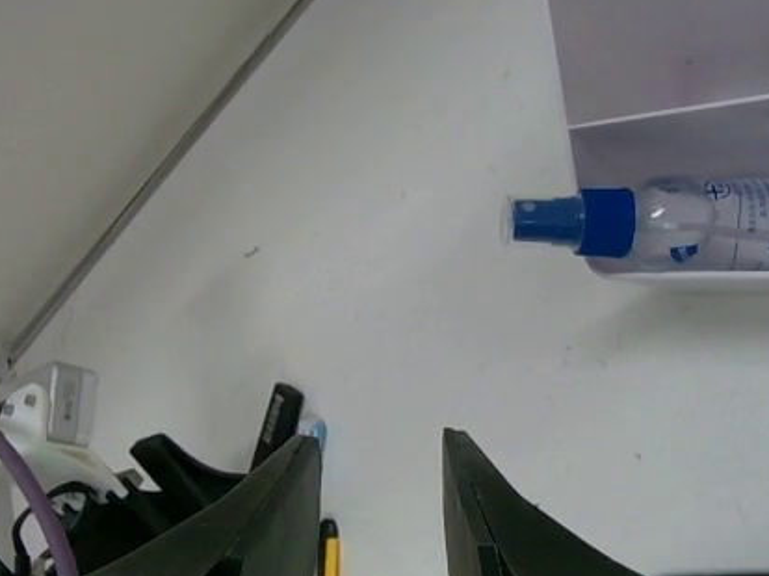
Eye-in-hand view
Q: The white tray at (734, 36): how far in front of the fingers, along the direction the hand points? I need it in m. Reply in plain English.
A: Along the tool axis, the white tray at (734, 36) sits beyond the tool tip by 0.183 metres.
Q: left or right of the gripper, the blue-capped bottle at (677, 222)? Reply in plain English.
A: To bring the tool in line with the blue-capped bottle at (677, 222), nudge it right.
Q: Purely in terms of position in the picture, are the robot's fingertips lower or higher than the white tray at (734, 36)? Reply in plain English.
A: In the picture, the robot's fingertips appear lower than the white tray at (734, 36).
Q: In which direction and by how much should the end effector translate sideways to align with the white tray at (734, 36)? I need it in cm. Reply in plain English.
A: I need to move sideways to line up with the white tray at (734, 36), and the move is 12.8 centimetres to the right.
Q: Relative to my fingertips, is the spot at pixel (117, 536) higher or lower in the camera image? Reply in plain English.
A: In the camera image, the spot at pixel (117, 536) appears lower than the fingertips.
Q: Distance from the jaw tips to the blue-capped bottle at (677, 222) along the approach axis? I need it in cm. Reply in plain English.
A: Measured along the approach axis, the fingertips are short of the blue-capped bottle at (677, 222) by 10.0 centimetres.
